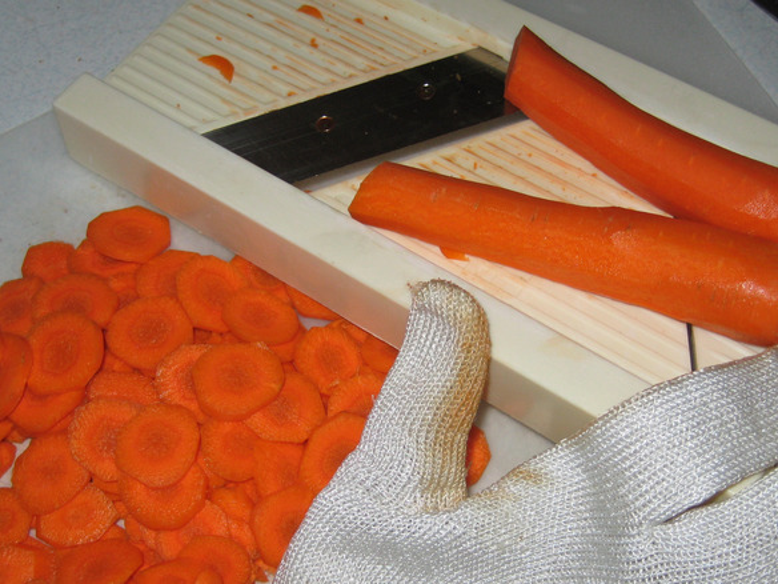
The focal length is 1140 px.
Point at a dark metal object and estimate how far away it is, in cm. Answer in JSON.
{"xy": [372, 118], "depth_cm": 37.8}
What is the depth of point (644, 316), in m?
0.348
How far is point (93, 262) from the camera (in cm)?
38.0
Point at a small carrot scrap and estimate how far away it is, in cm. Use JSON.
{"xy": [236, 380], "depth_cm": 34.5}
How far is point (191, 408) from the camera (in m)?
0.355
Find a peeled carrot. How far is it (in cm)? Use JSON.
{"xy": [605, 251], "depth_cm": 33.8}
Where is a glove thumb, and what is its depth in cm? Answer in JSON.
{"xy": [424, 406], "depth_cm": 29.9}
